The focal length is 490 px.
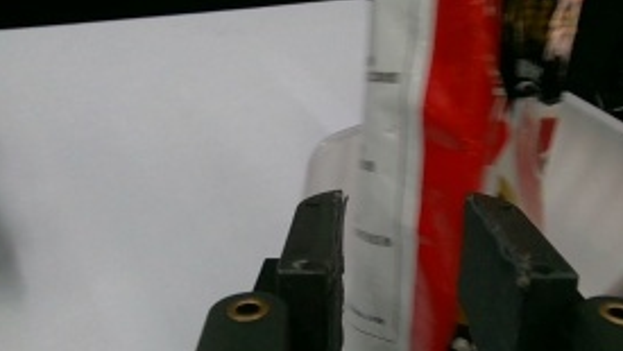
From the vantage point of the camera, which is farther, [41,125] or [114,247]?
[41,125]

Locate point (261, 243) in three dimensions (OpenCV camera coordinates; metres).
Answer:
(-0.024, 0.034, 0.247)

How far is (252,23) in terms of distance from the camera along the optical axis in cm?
44.2

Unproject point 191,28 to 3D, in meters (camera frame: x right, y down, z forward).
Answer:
(-0.097, -0.121, 0.419)

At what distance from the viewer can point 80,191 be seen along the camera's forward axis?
263 mm

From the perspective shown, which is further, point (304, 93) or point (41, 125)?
point (304, 93)

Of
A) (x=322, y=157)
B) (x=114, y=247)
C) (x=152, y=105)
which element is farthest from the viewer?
(x=152, y=105)

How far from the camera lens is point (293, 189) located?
28.1 cm

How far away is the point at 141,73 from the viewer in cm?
35.7

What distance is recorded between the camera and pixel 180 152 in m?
0.296

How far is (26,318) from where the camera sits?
206 millimetres

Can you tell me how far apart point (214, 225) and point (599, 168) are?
18.4 cm

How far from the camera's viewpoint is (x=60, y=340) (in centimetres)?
20.0

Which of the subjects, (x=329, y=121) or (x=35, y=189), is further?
(x=329, y=121)

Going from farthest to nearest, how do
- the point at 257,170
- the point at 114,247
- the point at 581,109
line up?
the point at 257,170 > the point at 114,247 > the point at 581,109

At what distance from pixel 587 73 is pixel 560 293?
4.212ft

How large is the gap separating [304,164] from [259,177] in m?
0.030

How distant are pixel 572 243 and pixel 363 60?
24.4 cm

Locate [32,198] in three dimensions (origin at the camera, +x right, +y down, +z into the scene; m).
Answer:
(-0.138, 0.012, 0.256)

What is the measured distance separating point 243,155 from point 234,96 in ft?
0.218

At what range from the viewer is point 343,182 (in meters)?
0.175

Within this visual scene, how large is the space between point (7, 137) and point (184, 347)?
173 millimetres

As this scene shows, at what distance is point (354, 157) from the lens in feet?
0.569
